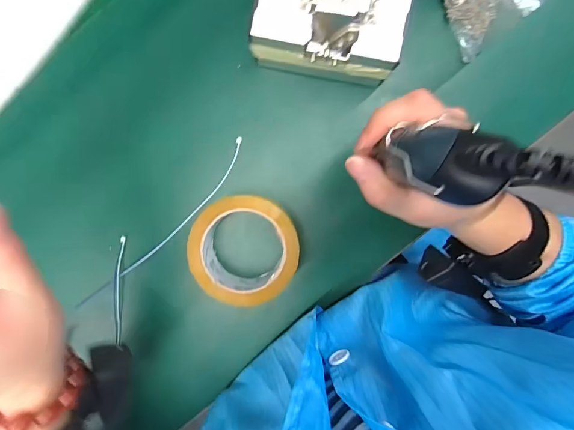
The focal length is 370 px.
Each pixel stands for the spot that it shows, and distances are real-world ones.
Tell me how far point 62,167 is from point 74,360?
0.206 metres

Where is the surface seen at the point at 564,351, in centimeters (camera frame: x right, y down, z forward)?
(18.8, 9.2, 24.9)

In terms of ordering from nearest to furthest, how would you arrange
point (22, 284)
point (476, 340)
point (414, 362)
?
1. point (22, 284)
2. point (414, 362)
3. point (476, 340)

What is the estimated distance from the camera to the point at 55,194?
1.246ft

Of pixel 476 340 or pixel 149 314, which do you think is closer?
pixel 476 340

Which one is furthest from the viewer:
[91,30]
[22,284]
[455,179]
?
[91,30]

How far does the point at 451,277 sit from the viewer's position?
0.329 m

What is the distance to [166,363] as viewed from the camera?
430 mm

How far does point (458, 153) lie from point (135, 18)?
14.53 inches

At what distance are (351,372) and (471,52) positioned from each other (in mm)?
327

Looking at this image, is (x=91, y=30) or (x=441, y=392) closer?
(x=441, y=392)

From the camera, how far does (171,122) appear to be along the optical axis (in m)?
0.428

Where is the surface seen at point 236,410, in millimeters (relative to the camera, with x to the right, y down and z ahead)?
(-46, 180, 339)

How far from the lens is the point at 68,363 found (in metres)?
0.268

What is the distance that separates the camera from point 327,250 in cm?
44.5

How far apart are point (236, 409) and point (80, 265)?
0.721 feet

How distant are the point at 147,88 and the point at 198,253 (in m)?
0.203

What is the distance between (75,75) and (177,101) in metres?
0.102

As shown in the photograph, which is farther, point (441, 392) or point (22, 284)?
point (441, 392)

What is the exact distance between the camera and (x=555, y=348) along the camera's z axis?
0.254m

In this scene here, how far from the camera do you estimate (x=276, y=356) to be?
363 millimetres

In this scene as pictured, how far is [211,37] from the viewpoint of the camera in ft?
1.337

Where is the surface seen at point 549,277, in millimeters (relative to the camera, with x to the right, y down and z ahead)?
(219, 52, 308)
